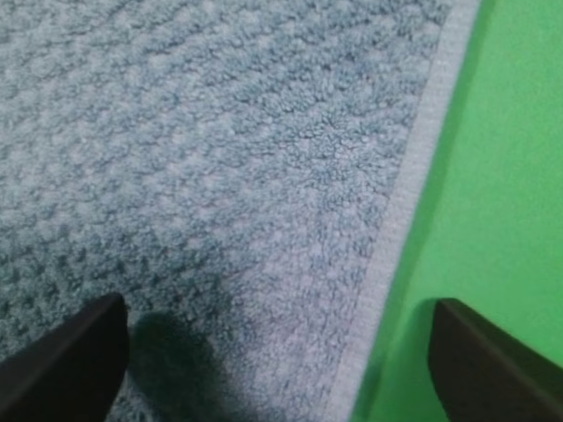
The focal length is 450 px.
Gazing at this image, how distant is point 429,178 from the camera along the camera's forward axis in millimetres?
117

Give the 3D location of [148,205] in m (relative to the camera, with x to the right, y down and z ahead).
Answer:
(-0.037, -0.002, 0.125)

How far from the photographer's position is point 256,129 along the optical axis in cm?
11.9

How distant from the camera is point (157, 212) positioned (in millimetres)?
125

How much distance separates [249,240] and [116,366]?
4.5 cm

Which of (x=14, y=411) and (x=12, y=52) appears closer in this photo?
(x=14, y=411)

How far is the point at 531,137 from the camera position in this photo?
11.4 centimetres

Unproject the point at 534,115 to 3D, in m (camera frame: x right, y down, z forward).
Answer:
(0.063, -0.024, 0.113)

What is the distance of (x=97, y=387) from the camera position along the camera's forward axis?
0.10m

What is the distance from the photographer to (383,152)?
11.6cm

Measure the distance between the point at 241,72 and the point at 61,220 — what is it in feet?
0.22

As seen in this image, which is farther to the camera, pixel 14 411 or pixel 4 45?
pixel 4 45

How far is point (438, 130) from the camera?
0.11 metres

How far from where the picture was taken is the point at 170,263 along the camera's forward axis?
4.95 inches

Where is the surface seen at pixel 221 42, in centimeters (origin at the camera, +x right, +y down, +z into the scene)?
(-1.6, -4.5, 11.8)

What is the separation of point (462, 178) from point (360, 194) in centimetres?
2.6

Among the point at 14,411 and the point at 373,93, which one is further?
the point at 373,93

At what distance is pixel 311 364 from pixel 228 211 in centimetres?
4.8

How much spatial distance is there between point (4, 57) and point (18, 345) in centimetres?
8.4

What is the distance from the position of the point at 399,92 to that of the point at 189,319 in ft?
0.28

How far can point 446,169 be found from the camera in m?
0.12
